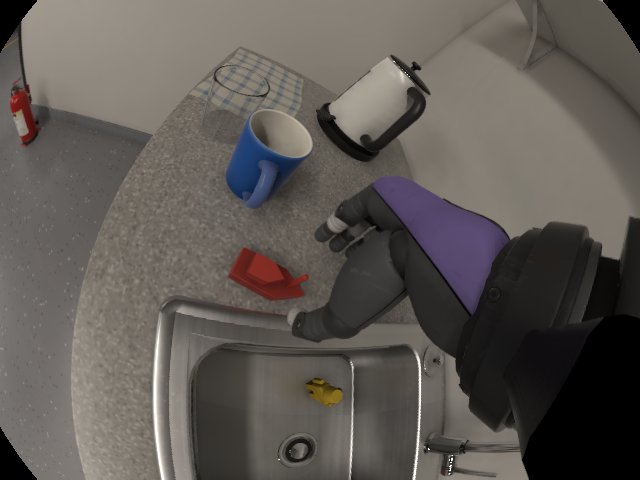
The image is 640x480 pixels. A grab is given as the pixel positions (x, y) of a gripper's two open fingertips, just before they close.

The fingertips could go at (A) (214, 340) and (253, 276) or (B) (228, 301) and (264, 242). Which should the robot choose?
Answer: B

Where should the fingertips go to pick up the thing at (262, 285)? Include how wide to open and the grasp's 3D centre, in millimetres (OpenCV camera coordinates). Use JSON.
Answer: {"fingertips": [[238, 290], [304, 271]], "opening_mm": 79, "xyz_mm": [-47, 41, 222]}

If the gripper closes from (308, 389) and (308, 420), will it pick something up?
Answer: No

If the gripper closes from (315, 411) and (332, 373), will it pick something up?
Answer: Yes

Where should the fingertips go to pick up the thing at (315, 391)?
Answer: [[318, 406], [328, 375]]

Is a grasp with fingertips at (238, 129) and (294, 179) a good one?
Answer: Yes

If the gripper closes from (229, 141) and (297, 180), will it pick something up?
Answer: Yes

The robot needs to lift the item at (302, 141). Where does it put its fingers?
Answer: [[236, 130], [293, 180]]

